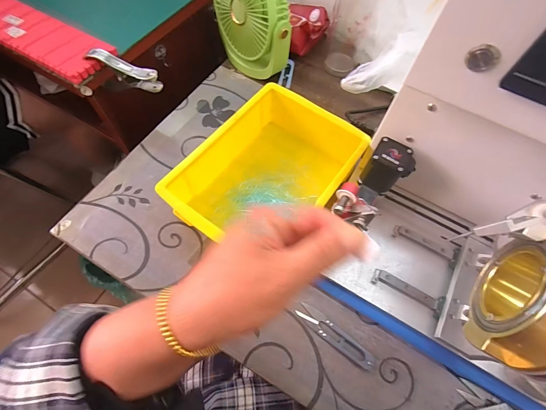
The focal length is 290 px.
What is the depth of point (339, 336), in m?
0.35
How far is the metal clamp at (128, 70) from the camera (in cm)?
42.6
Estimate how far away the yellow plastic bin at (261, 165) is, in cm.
40.8
